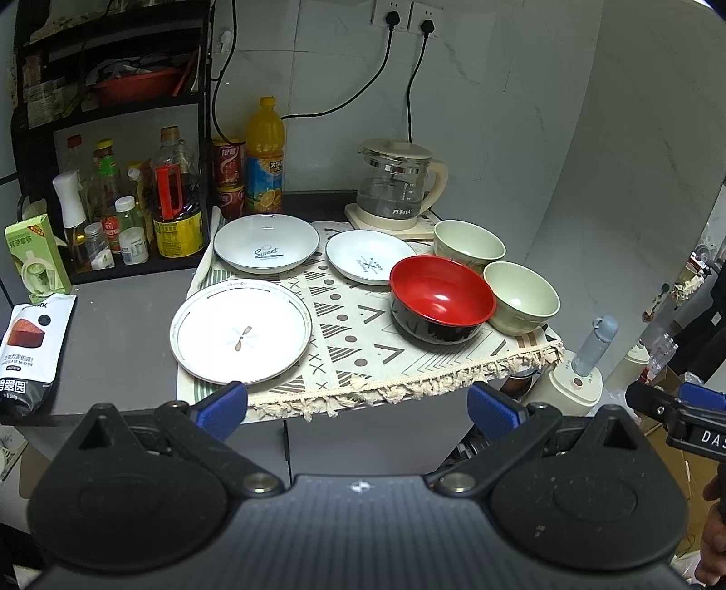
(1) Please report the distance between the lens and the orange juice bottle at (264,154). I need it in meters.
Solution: That's 0.594 meters.
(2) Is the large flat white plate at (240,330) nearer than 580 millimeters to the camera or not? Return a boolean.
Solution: True
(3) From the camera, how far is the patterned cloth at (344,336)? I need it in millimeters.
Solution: Approximately 489 millimeters.
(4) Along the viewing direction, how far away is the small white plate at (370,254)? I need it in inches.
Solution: Its depth is about 25.8 inches.
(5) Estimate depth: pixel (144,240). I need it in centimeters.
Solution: Roughly 52.3 centimeters from the viewpoint.
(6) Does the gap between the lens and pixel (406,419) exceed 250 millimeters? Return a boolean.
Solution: True
